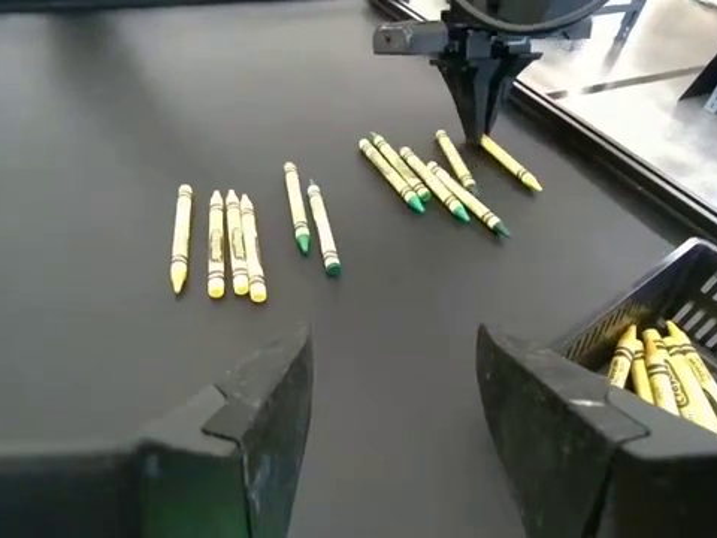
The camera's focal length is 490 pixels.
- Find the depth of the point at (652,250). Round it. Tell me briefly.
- Depth: 34cm.
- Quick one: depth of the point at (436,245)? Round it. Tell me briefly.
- That's 32cm.
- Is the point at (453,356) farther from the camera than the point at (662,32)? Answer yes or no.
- no
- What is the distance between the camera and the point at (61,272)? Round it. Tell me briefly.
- Looks like 27cm.
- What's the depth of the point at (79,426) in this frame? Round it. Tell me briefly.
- Its depth is about 21cm.
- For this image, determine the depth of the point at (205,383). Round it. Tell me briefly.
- I'd say 23cm.
